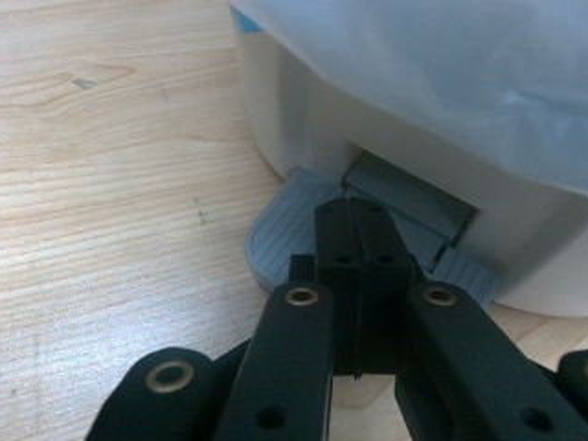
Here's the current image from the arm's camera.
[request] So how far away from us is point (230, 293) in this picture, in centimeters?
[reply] 11.9 cm
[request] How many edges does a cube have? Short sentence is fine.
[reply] A cube has 12 edges.
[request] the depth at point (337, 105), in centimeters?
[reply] 10.5 cm
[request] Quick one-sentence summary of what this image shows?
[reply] A black gripper is positioned over the grey ribbed pedal of a white bin with a plastic liner, standing on a light wood-grain surface.
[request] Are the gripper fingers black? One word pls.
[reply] Yes
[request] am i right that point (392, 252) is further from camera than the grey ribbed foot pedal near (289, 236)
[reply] no
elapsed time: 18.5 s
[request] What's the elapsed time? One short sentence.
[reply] The elapsed time is 18.5 s.
